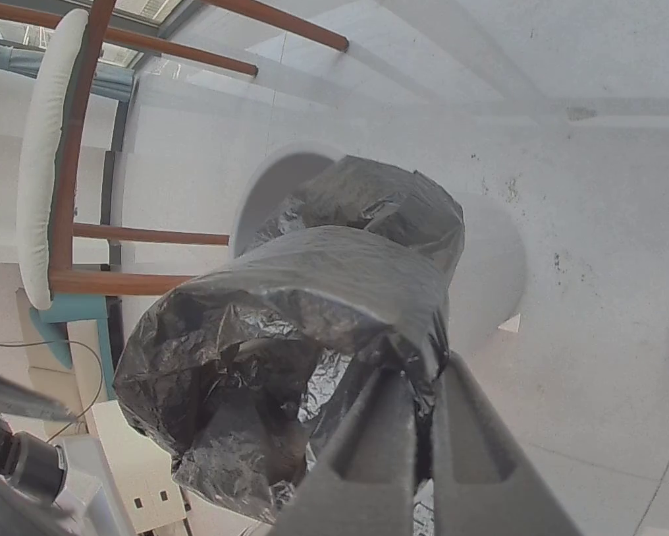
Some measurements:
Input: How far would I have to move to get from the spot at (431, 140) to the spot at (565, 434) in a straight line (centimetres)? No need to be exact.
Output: 41 centimetres
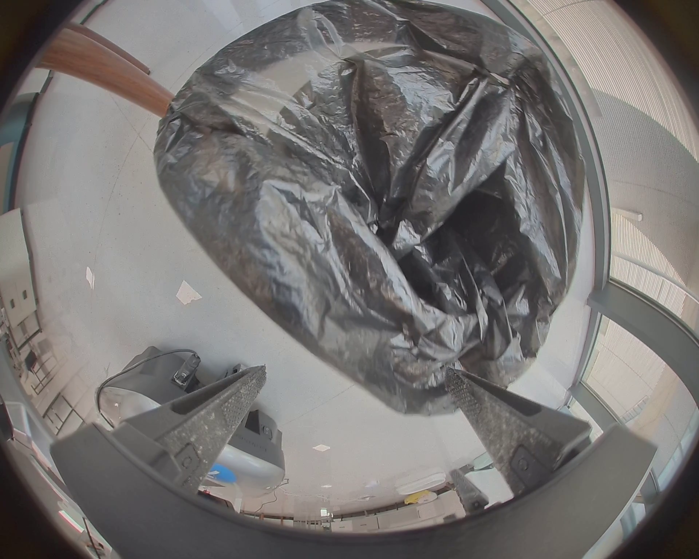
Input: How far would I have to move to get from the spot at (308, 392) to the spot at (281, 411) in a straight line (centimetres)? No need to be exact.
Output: 15 centimetres
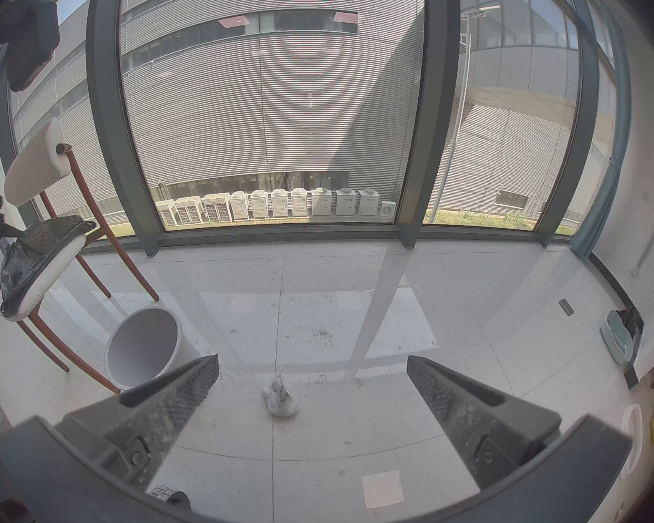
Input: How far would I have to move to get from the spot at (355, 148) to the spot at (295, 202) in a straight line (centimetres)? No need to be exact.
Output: 40 centimetres
